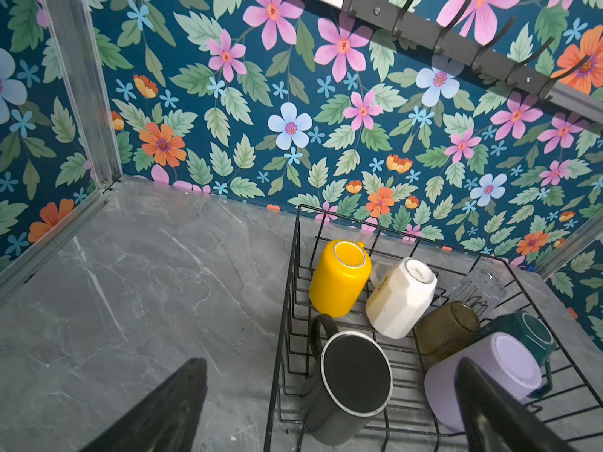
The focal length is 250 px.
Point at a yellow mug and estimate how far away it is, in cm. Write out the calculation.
Position in the image: (342, 272)
Edge pixels: (316, 267), (363, 286)
Span in pixels = √((363 - 316)² + (286 - 267)²) = 51 px
Physical span ≈ 7.4 cm
Distance = focal length × physical span / span in pixels = 250 × 7.4 / 51 = 36.3 cm
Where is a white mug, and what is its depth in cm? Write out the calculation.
Position in the image: (400, 300)
Edge pixels: (388, 336), (409, 257)
Span in pixels = √((409 - 388)² + (336 - 257)²) = 82 px
Physical span ≈ 12.6 cm
Distance = focal length × physical span / span in pixels = 250 × 12.6 / 82 = 38.4 cm
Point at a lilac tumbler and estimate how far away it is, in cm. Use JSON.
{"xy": [498, 353], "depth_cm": 28.9}
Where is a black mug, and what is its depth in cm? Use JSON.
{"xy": [349, 382], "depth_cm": 25.4}
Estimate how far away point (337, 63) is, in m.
0.454
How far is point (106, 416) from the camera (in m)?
0.269
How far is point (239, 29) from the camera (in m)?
0.417
